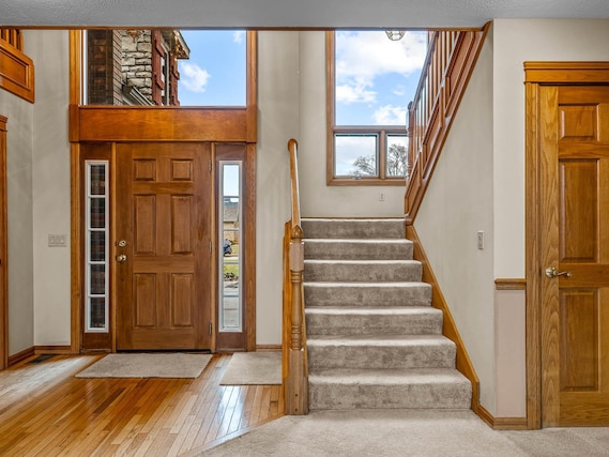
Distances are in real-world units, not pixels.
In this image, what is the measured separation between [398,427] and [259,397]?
104cm

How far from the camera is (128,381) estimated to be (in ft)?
12.1

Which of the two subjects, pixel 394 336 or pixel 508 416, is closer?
pixel 508 416

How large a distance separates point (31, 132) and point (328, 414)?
381 centimetres

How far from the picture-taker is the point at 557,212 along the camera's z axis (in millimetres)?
2751

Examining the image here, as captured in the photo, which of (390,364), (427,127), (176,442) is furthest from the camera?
(427,127)

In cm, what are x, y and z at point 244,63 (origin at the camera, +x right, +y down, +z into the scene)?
(-60, -165, 469)

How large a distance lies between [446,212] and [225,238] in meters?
2.19

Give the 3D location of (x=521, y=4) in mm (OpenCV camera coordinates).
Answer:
(1169, -1204, 2526)

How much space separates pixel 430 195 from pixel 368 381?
167 cm

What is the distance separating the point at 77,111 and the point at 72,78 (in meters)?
0.33

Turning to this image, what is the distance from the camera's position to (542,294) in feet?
8.98

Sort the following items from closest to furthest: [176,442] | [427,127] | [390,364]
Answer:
1. [176,442]
2. [390,364]
3. [427,127]

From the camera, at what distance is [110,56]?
5168mm

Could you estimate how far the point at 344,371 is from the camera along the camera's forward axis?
3146 mm

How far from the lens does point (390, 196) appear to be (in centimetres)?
594

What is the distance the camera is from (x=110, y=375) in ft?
12.5

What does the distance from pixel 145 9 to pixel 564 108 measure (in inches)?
97.0

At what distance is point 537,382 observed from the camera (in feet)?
8.95

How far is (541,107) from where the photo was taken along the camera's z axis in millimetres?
2742

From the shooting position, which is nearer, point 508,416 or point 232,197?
point 508,416

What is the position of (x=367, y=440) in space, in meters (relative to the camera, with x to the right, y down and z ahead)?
(0.35, 1.16, 2.57)
